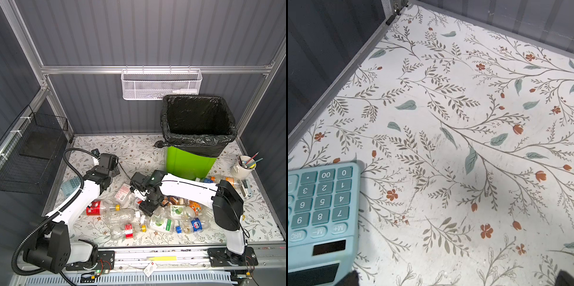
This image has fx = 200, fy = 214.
Question: What is the lateral distance, with direction, from the gripper tips to the light-blue calculator at pixel (296, 232)? Tell me briefly.
Answer: From here, 16.9 cm to the left.

Question: how far in front of the tool tip is the light-blue calculator at pixel (296, 232), along the approach
Tell me briefly.
Answer: That'd be 10.2 cm.

